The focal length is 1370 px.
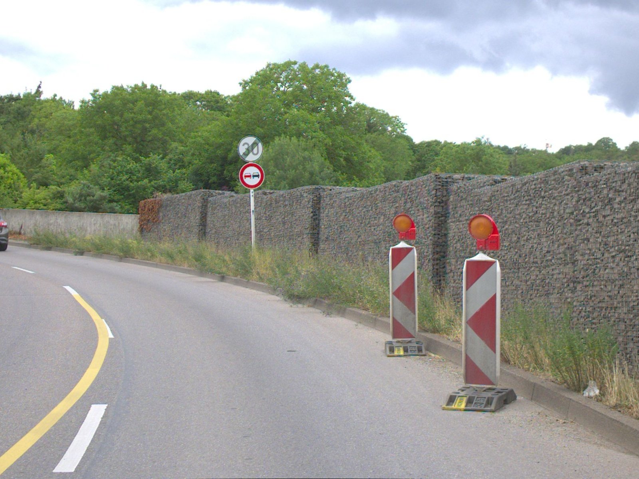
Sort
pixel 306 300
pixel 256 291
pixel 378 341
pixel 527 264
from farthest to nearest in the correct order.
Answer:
pixel 256 291
pixel 306 300
pixel 378 341
pixel 527 264

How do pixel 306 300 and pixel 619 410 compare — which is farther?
pixel 306 300

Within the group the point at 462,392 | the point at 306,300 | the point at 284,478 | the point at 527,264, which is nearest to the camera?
the point at 284,478

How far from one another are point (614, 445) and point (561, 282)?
16.9ft

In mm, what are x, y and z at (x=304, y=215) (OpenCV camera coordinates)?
(-350, -542, 30966)

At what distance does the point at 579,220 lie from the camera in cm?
1393

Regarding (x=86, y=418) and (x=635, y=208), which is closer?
(x=86, y=418)

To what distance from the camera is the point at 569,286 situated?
1420cm

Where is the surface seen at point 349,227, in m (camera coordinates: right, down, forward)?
(0.61, -0.24, 28.18)

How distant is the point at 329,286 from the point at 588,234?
8045 mm

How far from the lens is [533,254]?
50.8 ft

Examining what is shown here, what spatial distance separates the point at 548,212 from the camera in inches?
594

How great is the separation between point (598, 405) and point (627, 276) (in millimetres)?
2495

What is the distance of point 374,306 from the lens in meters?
19.9

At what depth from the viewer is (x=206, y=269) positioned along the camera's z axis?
110 feet

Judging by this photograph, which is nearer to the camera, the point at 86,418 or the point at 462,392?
the point at 86,418

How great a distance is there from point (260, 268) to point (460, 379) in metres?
16.0

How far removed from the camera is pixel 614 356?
1072 cm

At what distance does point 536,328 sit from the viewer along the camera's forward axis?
1222 centimetres

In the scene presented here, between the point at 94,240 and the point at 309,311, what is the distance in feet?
80.9

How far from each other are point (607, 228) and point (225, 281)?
18.1m

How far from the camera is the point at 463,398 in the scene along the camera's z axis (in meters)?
11.0

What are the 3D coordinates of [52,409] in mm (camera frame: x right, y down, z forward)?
(-2166, 1371, 11064)
